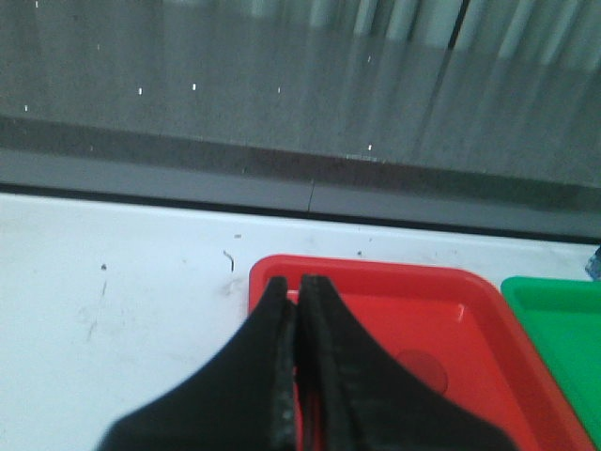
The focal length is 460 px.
> Can you tell how far the point at column 151, row 194 is from the camera? Use mm. Roughly is fine.
564 mm from the camera.
> what is distance between the point at column 390, row 30 and the point at column 400, row 36
Use mm. Roughly is fine.
29 mm
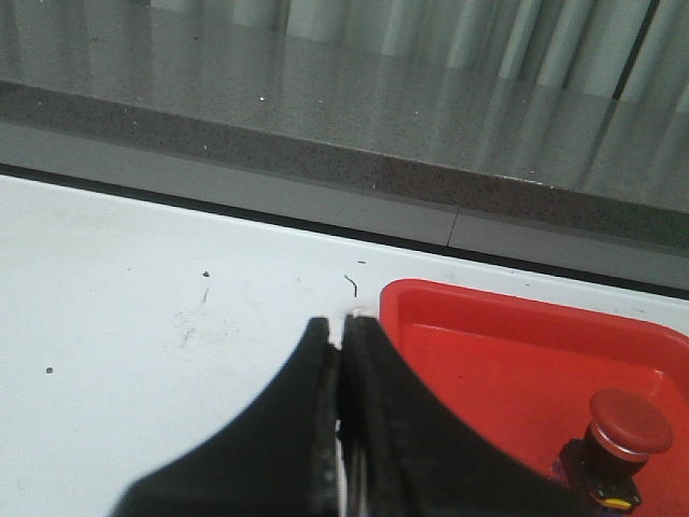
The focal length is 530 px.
> Can you tell how far the point at column 347, row 276 is from the camera? Use mm. Roughly is fine.
481 mm from the camera.
> what is distance between the point at column 633, row 213 and the point at column 280, row 23
Use mm. Roughly is fine.
831 mm
